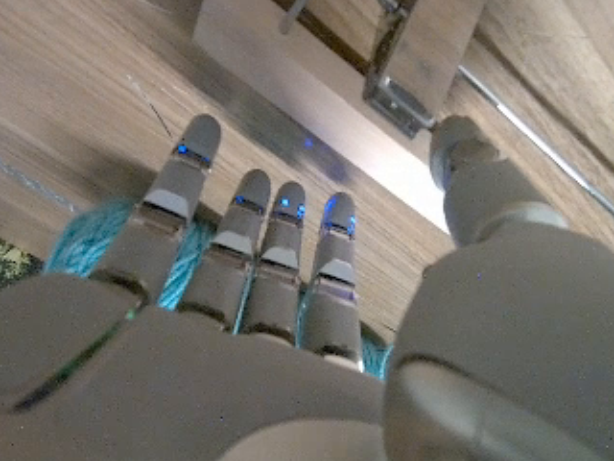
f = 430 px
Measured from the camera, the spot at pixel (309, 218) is 247 mm away.
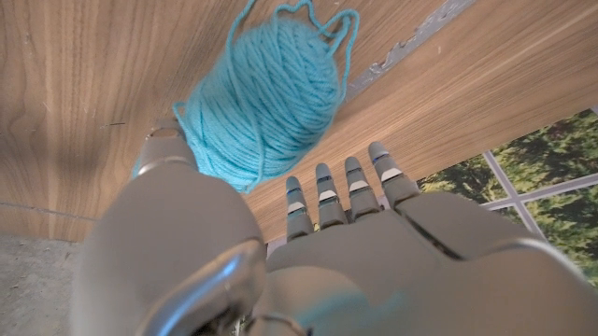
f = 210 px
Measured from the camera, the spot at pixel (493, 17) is 189 mm away.
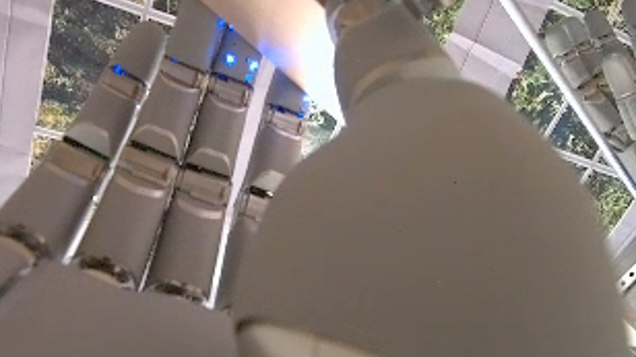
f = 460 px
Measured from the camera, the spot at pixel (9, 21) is 538 mm away.
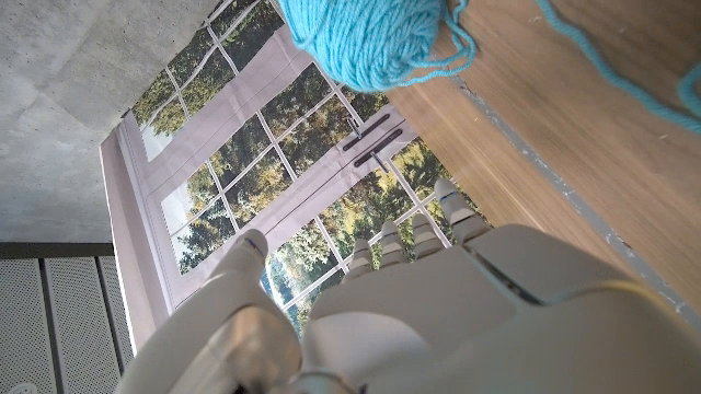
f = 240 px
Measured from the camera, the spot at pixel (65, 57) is 731 mm away.
